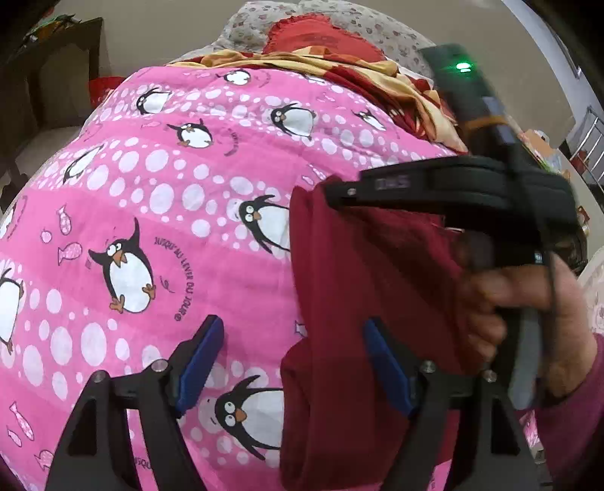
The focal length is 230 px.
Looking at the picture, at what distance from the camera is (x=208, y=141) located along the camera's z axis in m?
0.18

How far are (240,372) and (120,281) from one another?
0.294ft

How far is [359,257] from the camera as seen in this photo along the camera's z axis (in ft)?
0.50

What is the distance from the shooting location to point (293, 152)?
21.8 cm

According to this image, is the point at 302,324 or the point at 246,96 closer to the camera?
the point at 302,324

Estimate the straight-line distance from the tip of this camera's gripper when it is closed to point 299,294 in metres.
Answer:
0.02

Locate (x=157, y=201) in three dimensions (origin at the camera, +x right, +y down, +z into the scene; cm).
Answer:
(-9.6, -4.0, 14.0)

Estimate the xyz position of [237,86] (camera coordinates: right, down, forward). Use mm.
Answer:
(-67, -210, 220)

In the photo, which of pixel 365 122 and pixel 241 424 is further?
pixel 365 122

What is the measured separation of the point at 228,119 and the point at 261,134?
41 millimetres

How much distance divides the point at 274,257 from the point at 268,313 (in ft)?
0.13

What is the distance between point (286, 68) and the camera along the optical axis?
257 mm

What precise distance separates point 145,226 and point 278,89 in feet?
0.74

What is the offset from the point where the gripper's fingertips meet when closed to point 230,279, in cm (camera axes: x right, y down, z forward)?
(-3.9, -2.1, 1.1)

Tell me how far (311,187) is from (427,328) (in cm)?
15.6

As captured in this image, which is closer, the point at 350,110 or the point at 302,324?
the point at 302,324

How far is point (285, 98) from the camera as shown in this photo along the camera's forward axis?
22.6 cm

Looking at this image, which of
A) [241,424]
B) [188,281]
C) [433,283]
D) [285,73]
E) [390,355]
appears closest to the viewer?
[390,355]

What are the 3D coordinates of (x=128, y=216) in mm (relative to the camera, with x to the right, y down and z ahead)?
(-111, -28, 127)

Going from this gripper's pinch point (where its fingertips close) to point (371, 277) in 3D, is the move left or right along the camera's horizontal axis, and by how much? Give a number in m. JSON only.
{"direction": "right", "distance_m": 0.053}

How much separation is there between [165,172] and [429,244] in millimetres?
224

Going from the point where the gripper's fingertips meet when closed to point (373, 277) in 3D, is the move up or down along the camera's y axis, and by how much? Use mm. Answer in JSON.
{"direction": "up", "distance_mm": 22}

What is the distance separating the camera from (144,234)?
5.07 inches

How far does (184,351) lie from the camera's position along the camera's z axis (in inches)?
3.27

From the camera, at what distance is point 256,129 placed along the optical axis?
0.21 metres

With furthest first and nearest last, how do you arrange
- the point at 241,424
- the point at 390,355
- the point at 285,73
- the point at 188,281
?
1. the point at 285,73
2. the point at 188,281
3. the point at 241,424
4. the point at 390,355

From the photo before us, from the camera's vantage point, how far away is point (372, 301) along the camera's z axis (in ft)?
0.45
